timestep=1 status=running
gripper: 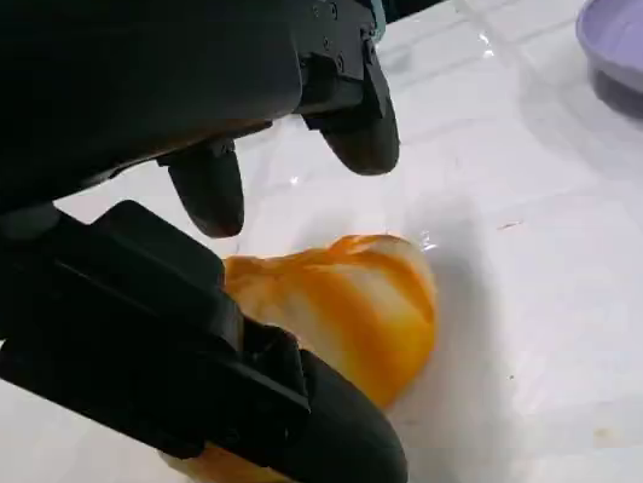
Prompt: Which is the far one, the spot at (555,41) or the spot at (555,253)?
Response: The spot at (555,41)

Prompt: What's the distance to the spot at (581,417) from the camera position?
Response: About 12.9 cm

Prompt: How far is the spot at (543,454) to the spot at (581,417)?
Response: About 1.5 cm

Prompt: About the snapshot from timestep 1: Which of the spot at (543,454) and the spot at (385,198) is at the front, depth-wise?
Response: The spot at (543,454)

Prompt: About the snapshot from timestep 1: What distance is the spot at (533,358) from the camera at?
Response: About 15.0 cm

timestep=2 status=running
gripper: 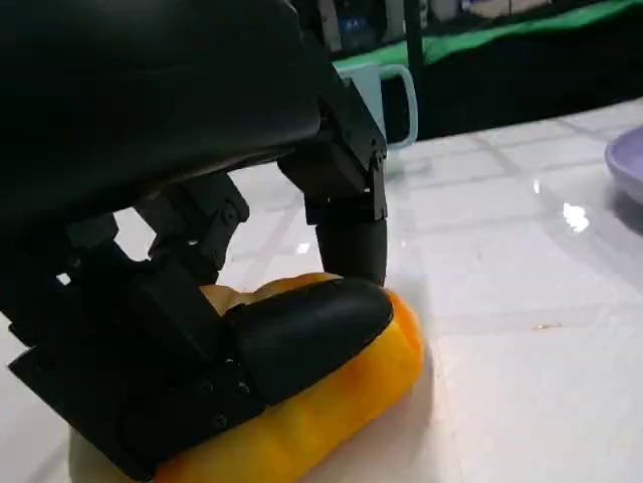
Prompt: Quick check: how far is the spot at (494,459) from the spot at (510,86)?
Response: About 69.5 cm

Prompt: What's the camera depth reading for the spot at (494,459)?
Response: About 12.5 cm

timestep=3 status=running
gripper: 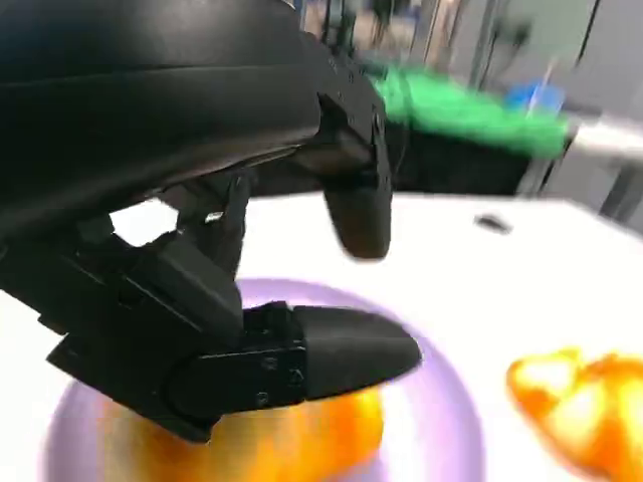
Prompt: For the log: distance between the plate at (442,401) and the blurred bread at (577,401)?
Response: About 7.1 cm

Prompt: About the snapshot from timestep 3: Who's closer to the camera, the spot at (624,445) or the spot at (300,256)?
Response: The spot at (624,445)

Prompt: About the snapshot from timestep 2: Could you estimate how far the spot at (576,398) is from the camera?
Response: About 13.8 cm

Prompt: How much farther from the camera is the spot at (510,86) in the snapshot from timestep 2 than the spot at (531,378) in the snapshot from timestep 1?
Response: 52.8 cm

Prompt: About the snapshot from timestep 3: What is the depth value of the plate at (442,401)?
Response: About 21.0 cm

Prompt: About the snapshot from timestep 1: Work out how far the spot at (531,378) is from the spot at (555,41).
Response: About 25.2 cm

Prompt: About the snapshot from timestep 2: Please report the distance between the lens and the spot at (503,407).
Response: About 14.2 cm

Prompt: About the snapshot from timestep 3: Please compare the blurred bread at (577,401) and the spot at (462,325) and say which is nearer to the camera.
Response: The blurred bread at (577,401)

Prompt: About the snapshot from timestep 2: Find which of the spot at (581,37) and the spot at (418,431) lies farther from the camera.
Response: The spot at (581,37)

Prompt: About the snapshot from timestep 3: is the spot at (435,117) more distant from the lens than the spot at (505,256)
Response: Yes

